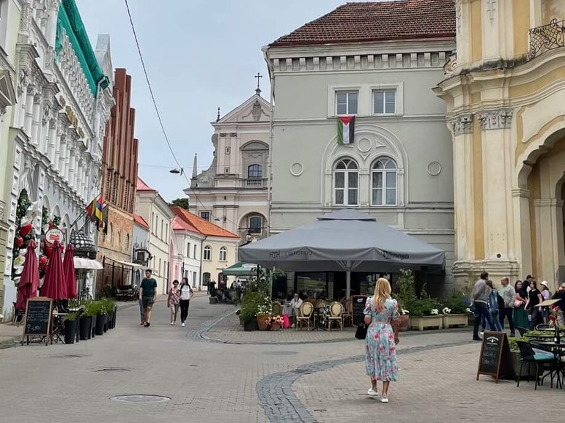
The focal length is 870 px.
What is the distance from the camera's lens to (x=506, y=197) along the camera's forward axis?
31.8 metres

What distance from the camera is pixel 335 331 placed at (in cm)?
2605

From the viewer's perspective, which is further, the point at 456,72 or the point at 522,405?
the point at 456,72

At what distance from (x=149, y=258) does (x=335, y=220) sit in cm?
4386

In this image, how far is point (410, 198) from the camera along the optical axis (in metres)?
36.4

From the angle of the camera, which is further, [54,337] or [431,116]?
[431,116]

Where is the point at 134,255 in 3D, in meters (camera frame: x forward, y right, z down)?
(64.47, -10.78, 3.19)

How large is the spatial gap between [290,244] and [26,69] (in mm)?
10290

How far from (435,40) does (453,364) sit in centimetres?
2203

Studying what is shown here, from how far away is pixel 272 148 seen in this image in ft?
125

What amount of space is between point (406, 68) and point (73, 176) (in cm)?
1615

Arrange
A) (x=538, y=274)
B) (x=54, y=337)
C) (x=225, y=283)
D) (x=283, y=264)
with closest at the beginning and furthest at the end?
(x=54, y=337)
(x=283, y=264)
(x=538, y=274)
(x=225, y=283)

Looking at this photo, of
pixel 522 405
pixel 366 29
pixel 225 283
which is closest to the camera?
pixel 522 405

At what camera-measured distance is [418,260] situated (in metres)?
25.7

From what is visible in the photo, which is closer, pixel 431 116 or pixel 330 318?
pixel 330 318

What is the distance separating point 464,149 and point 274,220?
8.96m

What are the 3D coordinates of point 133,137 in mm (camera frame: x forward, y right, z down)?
(61910, -10534, -5282)

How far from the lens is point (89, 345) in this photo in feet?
68.5

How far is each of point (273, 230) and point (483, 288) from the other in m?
16.9

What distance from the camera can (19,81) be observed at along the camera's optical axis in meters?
27.1

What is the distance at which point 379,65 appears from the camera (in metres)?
37.5

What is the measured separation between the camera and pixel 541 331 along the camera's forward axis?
15.7 metres

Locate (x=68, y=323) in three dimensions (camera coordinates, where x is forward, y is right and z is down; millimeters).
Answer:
(21232, -5100, 2651)
